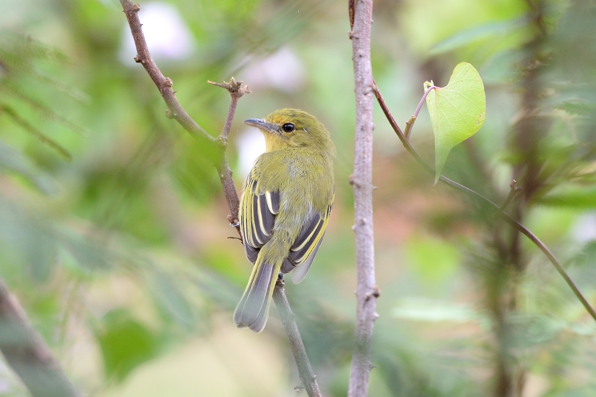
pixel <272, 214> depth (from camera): 37.3 centimeters.
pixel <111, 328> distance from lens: 25.7 centimeters.
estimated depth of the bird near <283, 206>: 37.7 centimeters.
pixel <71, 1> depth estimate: 41.9 centimeters.
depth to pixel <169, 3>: 42.4 centimeters.
